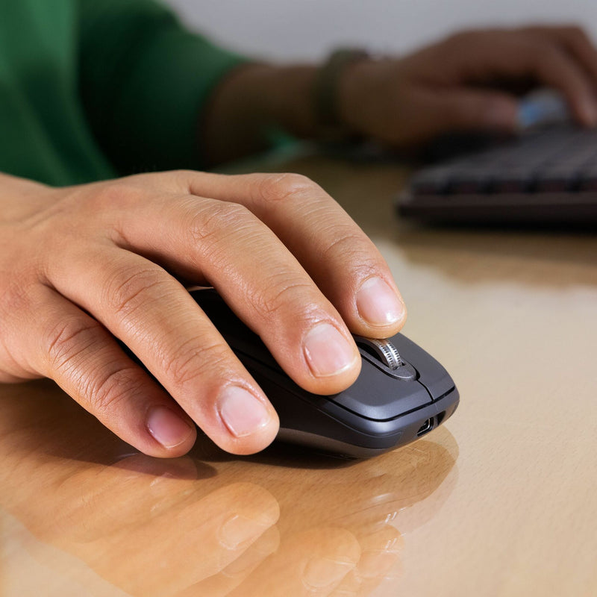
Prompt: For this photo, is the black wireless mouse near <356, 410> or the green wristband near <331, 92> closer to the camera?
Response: black wireless mouse

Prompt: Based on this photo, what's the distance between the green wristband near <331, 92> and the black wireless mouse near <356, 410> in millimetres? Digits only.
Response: 356

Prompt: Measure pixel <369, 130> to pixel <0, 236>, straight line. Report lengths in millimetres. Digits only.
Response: 302

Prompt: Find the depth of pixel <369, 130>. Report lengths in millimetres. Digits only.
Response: 628

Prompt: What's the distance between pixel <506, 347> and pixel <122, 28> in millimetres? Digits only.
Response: 393

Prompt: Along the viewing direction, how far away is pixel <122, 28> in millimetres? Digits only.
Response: 682

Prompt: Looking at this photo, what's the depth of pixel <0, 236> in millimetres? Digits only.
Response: 367

